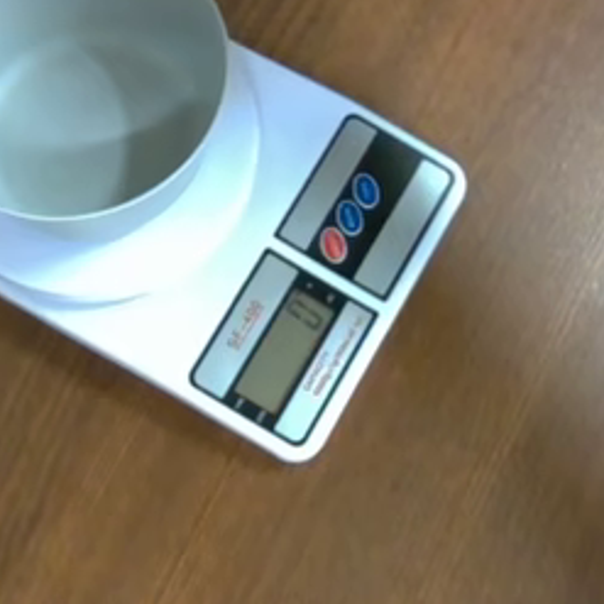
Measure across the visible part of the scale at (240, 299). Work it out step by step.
Physical span ≈ 15.3 cm
Opposite edges: (99, 352), (266, 59)
Apparent span = √((266 − 99)² + (352 − 59)²) = 337 px
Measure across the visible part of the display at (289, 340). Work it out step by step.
Physical span ≈ 5.3 cm
Opposite edges: (254, 404), (314, 298)
Apparent span = √((314 − 254)² + (404 − 298)²) = 122 px
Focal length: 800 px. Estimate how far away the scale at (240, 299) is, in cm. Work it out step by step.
Depth = focal length × physical span / apparent span = 800 × 15.3 / 337 = 36.3 cm
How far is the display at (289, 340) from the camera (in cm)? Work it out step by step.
Depth = focal length × physical span / apparent span = 800 × 5.3 / 122 = 34.8 cm
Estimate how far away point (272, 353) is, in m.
0.335
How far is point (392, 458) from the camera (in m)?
0.343
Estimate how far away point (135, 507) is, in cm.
34.4
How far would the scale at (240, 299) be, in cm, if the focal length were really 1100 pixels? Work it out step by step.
Depth = focal length × physical span / apparent span = 1100 × 15.3 / 337 = 49.9 cm
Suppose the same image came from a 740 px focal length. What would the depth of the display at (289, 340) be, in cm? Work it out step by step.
Depth = focal length × physical span / apparent span = 740 × 5.3 / 122 = 32.1 cm
